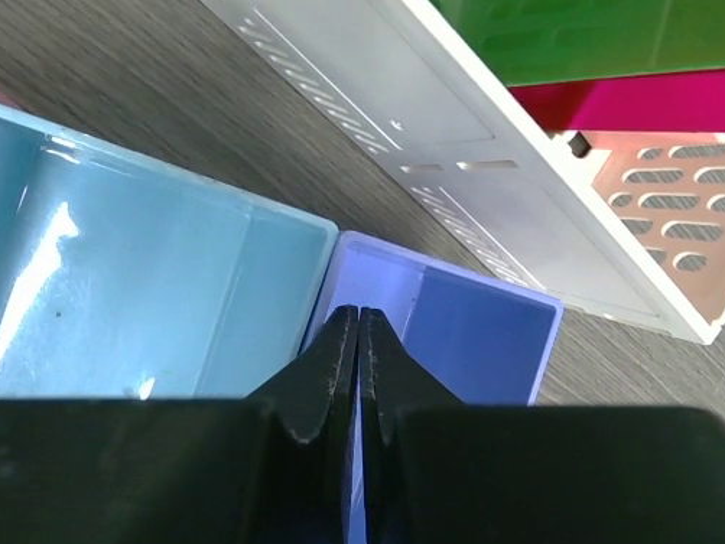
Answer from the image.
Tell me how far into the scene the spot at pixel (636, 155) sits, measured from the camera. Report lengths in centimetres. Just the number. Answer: 23.3
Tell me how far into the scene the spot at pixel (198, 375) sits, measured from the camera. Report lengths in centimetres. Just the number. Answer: 19.0
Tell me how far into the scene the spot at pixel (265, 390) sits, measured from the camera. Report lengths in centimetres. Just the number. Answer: 9.0
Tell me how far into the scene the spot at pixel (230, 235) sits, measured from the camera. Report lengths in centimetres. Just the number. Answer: 18.7
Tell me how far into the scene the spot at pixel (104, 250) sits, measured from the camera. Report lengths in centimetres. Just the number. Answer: 17.3
